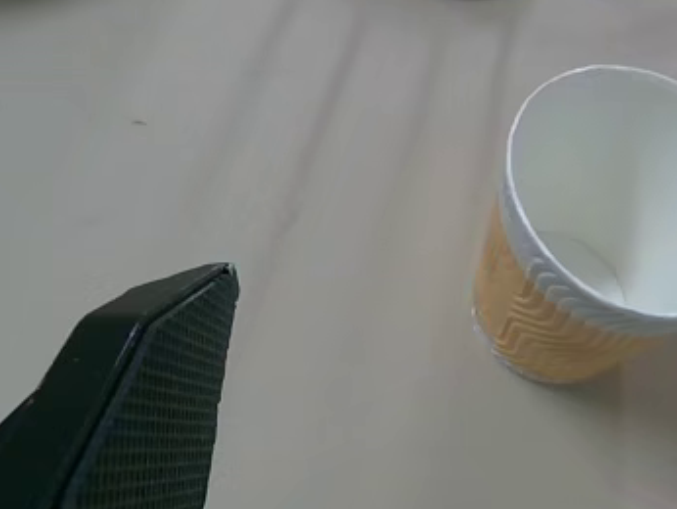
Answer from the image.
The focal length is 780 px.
Comparing the spot at [98, 196] and the spot at [584, 347], the smaller distance from the camera belongs to the spot at [584, 347].
The straight-line distance between the spot at [67, 47] and the spot at [194, 318] is 23 cm.
The depth at the spot at [67, 47] is 29 cm.
The direct distance between the spot at [98, 196] and the spot at [378, 8] works out to 14 cm.
